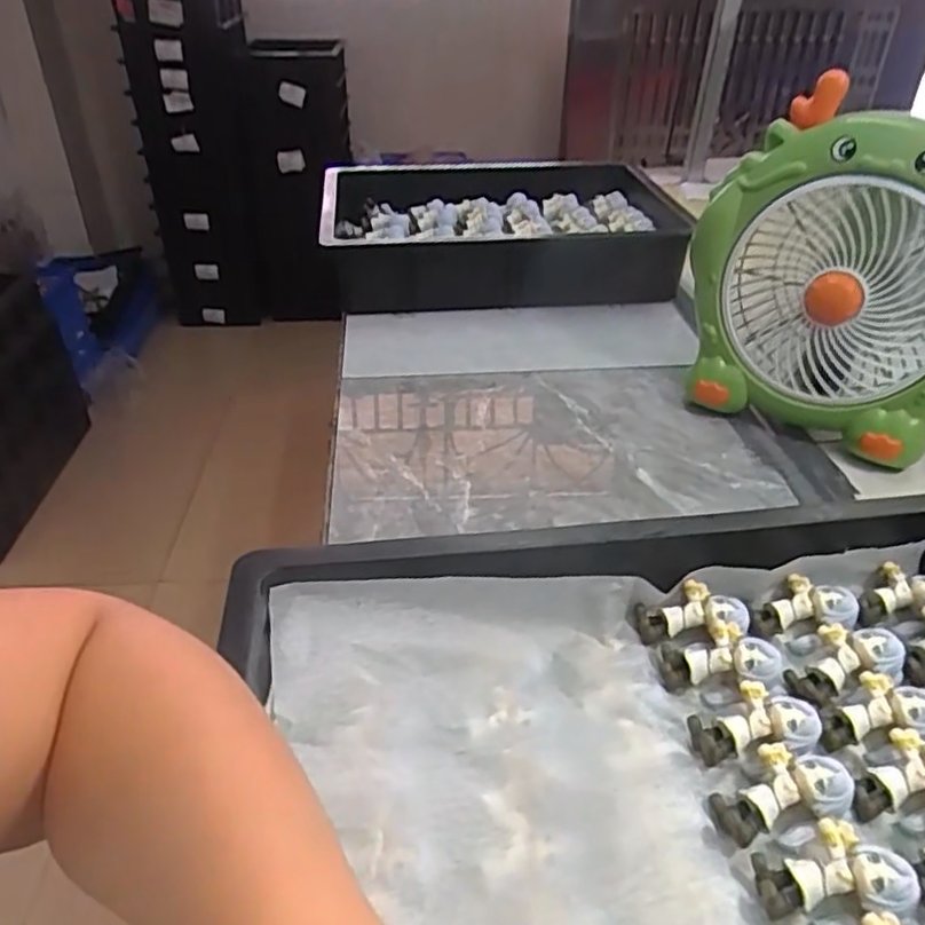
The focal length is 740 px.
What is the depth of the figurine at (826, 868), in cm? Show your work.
Edge pixels: (755, 879), (917, 873)
Actual size: about 6.9 cm
Size in the image = sqrt((917 - 755)^2 + (879 - 873)^2) = 162 px
Depth = focal length * actual size / size in the image = 740 * 6.9 / 162 = 31.5 cm
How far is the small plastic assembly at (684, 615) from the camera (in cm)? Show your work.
Edge pixels: (633, 622), (746, 607)
Actual size: about 6.6 cm
Size in the image = sqrt((746 - 633)^2 + (622 - 607)^2) = 114 px
Depth = focal length * actual size / size in the image = 740 * 6.6 / 114 = 42.8 cm
